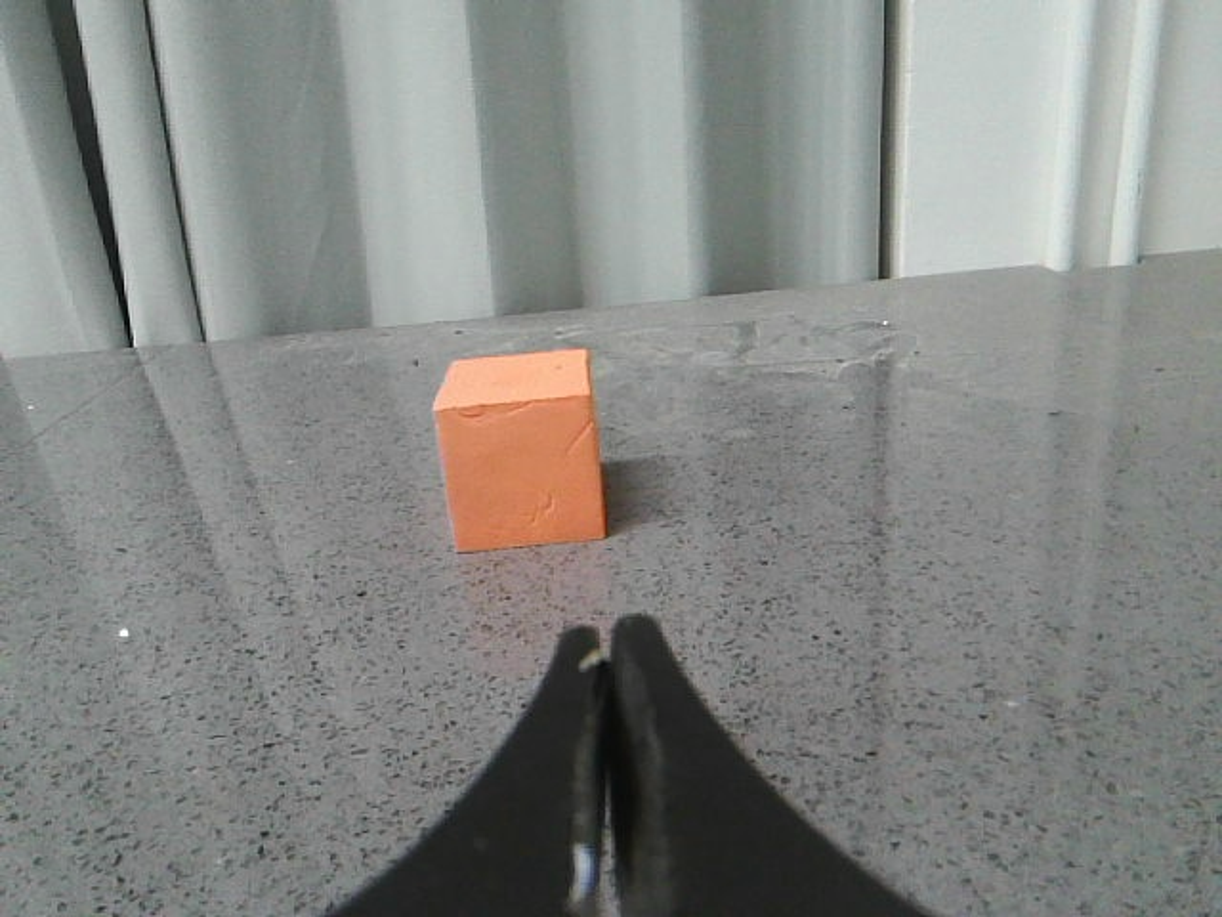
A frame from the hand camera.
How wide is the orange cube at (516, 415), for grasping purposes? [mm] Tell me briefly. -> To grasp the orange cube at (516, 415), the gripper must open about 60 millimetres.
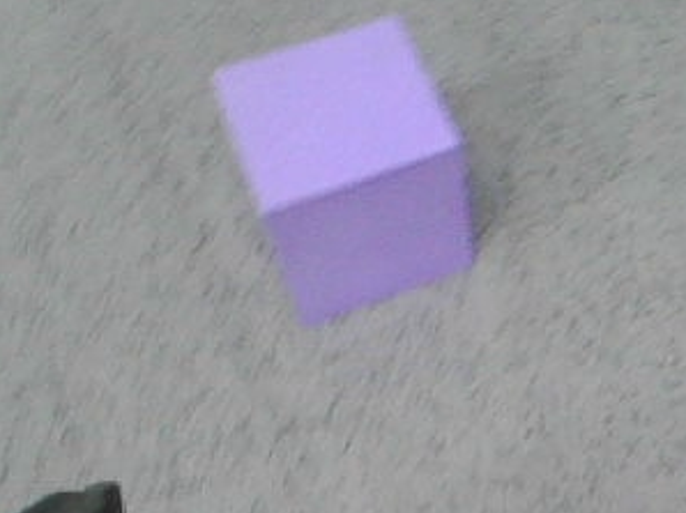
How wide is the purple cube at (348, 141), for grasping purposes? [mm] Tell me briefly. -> To grasp the purple cube at (348, 141), the gripper must open about 61 millimetres.
